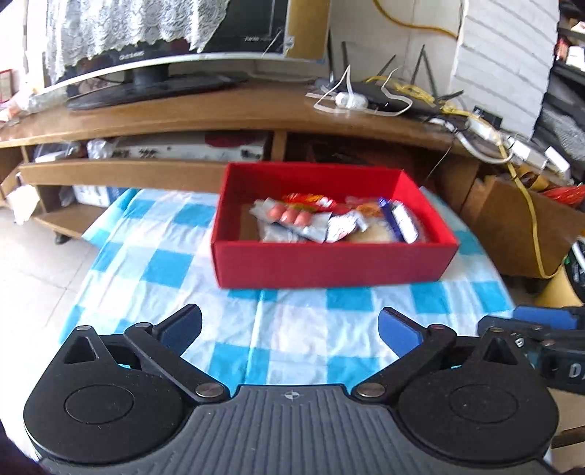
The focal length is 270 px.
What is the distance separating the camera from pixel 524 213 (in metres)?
0.427

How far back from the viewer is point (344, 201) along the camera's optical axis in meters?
0.441

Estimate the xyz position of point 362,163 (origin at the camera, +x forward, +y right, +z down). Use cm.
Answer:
(49.7, 13.6, -15.8)

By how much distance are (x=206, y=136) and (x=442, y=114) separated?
0.516 metres

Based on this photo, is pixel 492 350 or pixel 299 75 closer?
pixel 492 350

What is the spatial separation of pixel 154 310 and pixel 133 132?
290 millimetres

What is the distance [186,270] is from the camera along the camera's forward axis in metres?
0.312

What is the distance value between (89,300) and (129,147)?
324mm

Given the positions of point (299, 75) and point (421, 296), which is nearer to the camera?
point (421, 296)

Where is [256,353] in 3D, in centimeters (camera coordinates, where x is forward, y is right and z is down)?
(24.7, -3.4, 10.3)

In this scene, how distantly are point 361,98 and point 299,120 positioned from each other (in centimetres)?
17.7

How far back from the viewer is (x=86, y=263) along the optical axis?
61.5 centimetres

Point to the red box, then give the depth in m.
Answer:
(329, 261), 0.282 m

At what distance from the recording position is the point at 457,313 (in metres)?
0.295

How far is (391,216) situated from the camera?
342mm

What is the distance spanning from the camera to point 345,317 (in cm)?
28.7

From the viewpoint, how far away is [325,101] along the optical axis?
486 mm

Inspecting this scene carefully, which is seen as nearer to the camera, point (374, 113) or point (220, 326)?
point (220, 326)
